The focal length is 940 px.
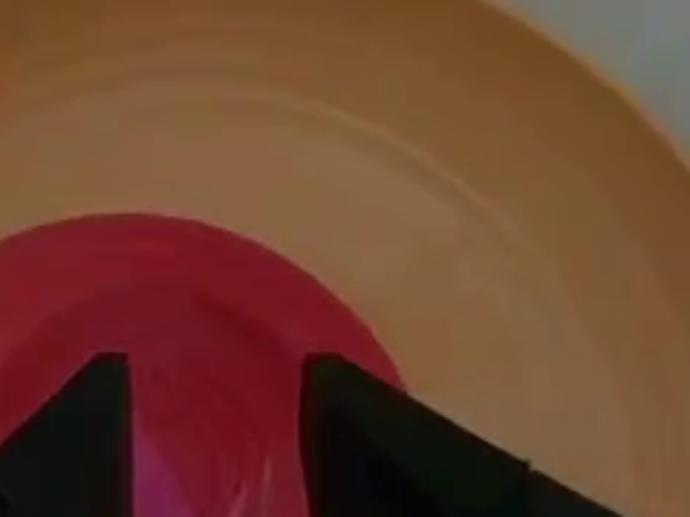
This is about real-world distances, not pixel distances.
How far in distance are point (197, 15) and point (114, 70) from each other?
23 mm

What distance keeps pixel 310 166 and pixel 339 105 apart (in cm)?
1.5

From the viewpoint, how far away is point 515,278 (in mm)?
225

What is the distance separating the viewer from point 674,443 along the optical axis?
22.0cm

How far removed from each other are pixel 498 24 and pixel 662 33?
5.3cm

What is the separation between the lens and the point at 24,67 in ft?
0.669

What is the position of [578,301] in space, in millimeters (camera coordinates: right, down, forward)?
(50, 10, 223)

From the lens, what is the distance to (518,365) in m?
0.226

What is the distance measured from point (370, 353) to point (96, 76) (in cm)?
9.0

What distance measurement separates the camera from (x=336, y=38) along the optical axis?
0.699ft

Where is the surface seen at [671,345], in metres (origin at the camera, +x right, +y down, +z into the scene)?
(0.067, 0.018, 0.218)

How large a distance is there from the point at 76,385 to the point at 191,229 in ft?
0.431

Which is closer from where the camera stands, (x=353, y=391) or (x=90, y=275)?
(x=353, y=391)

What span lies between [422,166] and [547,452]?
0.071 meters

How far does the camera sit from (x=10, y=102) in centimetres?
20.6

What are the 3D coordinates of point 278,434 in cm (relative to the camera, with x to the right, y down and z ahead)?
(-1.6, 4.1, 22.1)

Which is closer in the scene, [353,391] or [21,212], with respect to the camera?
[353,391]

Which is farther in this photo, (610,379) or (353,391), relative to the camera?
(610,379)

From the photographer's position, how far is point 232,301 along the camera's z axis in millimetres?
221

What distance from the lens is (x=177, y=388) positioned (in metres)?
0.220

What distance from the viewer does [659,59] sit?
0.772 ft
